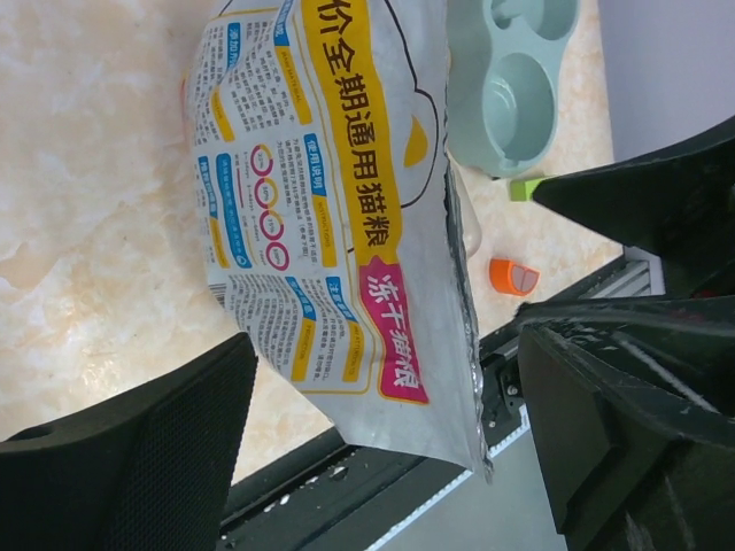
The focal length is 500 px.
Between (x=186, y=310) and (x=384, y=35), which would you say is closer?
(x=384, y=35)

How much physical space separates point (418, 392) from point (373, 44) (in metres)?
0.180

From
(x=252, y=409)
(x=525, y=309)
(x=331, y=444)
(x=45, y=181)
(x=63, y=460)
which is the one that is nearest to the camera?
(x=63, y=460)

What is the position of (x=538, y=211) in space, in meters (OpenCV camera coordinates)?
(0.237, -0.089, 0.679)

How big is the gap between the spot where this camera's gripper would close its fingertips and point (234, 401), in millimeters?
48

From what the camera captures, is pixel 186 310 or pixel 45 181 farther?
pixel 186 310

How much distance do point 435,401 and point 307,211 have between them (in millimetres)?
128

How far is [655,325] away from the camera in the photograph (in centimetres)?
16.6

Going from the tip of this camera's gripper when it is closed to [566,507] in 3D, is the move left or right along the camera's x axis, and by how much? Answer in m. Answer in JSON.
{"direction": "right", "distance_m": 0.037}

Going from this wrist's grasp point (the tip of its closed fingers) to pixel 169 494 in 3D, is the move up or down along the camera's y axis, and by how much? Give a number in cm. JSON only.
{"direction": "down", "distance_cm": 2.0}

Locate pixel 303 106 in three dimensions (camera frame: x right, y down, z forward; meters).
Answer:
(-0.035, -0.092, 0.273)

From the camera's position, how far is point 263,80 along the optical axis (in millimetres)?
281

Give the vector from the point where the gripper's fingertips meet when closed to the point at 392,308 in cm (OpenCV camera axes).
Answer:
(0.6, -0.1, 12.6)

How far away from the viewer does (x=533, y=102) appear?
61.1 centimetres

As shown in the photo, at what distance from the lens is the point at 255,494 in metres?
0.482

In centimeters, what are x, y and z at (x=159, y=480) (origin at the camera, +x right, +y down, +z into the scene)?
(-3.6, 3.6, 8.7)

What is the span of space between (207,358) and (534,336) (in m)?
0.086

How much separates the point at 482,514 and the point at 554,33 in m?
0.636

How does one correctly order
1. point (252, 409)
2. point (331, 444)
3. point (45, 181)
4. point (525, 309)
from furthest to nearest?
point (331, 444)
point (252, 409)
point (45, 181)
point (525, 309)

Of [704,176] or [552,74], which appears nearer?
[704,176]

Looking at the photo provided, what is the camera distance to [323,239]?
288mm

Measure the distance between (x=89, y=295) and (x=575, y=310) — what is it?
35.6cm

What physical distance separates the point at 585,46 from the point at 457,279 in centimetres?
65.4

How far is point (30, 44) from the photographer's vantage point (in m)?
0.354

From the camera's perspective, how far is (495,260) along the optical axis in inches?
24.80

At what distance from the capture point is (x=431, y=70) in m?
0.220

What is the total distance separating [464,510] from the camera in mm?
640
